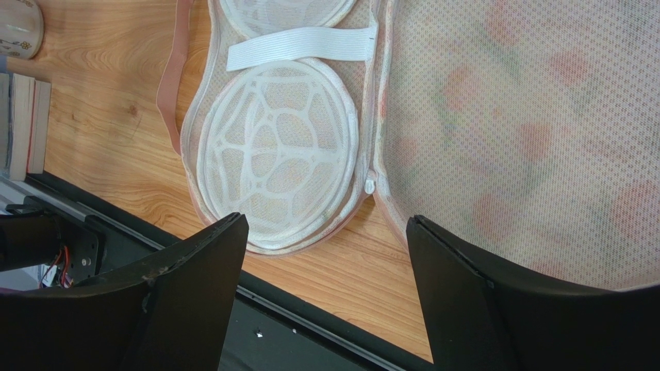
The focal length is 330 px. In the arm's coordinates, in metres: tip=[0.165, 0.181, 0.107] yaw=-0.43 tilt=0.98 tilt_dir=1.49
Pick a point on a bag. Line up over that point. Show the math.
Bag: pixel (468, 108)
Spot straight below the gripper: (383, 211)
Offset right in the picture ≈ 0.053 m
Offset up in the picture ≈ 0.065 m
Picture right, in the arm's axes = (cos(yaw), sin(yaw)) = (cos(-0.43), sin(-0.43)) = (0.909, -0.417)
Picture up, in the arm's axes = (-sin(yaw), cos(yaw)) = (0.417, 0.909)
Move = offset right × picture right + offset up × picture up = 0.053 × (0.909, -0.417) + 0.065 × (0.417, 0.909) = (0.075, 0.037) m
Target = tip + move = (0.165, 0.181) + (0.075, 0.037) = (0.240, 0.218) m
Distance to move = √(0.075² + 0.037²) = 0.084 m
Lined up before the move (within 0.02 m)? 0.084 ≥ 0.02, so no
